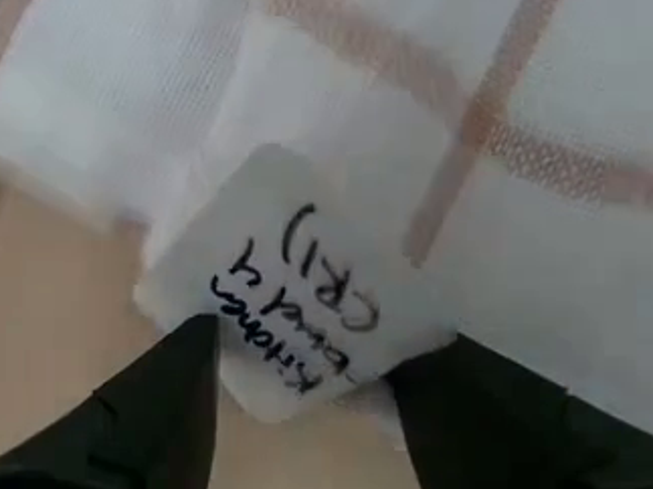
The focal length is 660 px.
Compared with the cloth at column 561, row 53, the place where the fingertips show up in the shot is lower.
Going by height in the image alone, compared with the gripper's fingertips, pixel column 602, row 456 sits lower.
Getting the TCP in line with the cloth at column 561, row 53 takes 4.2 centimetres right and 4.7 centimetres up.
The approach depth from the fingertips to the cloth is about 1.8 centimetres.
